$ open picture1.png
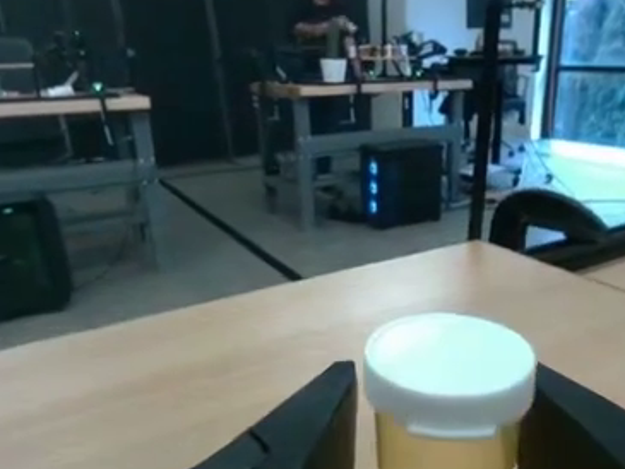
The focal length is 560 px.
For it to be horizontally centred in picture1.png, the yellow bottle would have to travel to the left.
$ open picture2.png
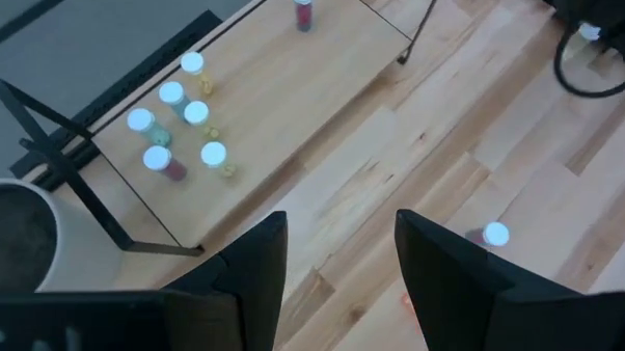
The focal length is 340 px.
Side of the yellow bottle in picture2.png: left.
